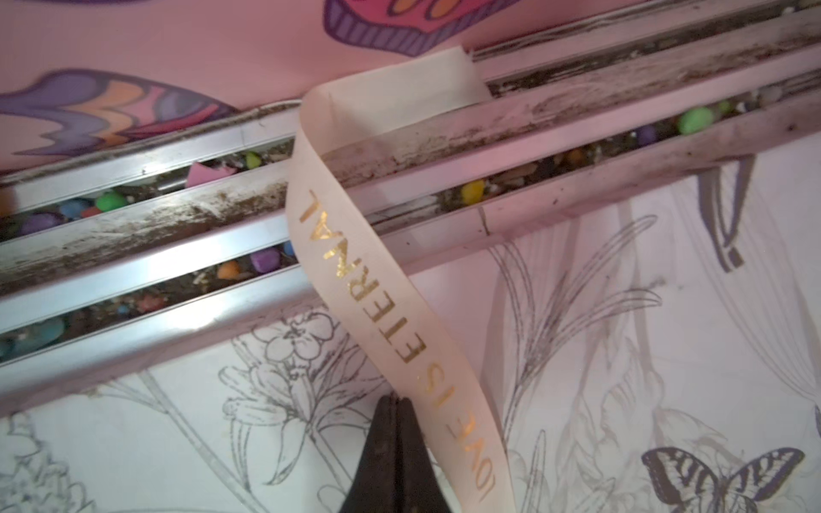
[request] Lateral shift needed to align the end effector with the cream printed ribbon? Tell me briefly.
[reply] Should be 9 millimetres left.
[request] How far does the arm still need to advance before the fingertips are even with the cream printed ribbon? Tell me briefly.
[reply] 74 millimetres ahead.
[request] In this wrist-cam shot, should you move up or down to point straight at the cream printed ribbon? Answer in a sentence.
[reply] I'd say up.
